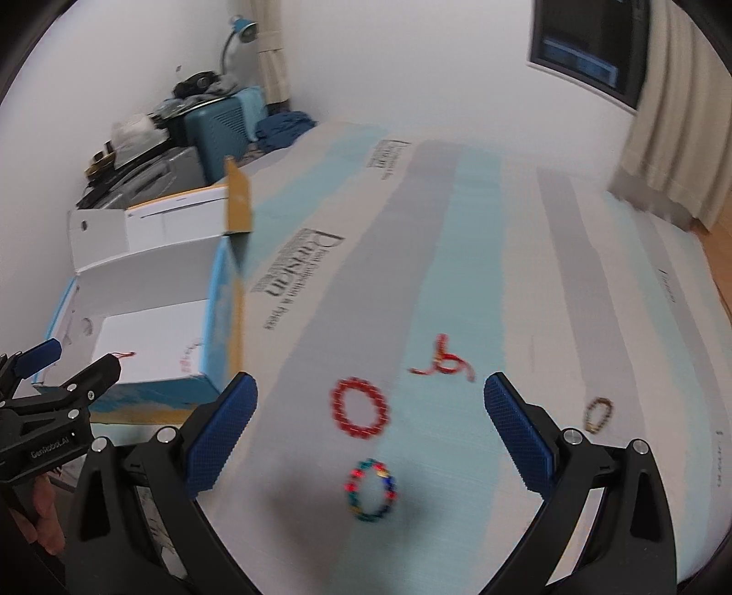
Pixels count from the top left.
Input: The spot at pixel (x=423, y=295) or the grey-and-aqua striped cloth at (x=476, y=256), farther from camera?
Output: The grey-and-aqua striped cloth at (x=476, y=256) is the more distant one.
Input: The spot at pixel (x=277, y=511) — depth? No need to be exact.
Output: 23 cm.
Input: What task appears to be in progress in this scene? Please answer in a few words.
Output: Sorting bracelets into a box
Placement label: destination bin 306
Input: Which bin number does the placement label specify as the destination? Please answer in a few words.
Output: Bin 306
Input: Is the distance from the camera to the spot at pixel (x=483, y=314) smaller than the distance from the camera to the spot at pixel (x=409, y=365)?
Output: No.
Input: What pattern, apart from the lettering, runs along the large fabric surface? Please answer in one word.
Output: Stripes
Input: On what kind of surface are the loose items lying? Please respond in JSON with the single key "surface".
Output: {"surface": "bed or sheet covered in fabric"}
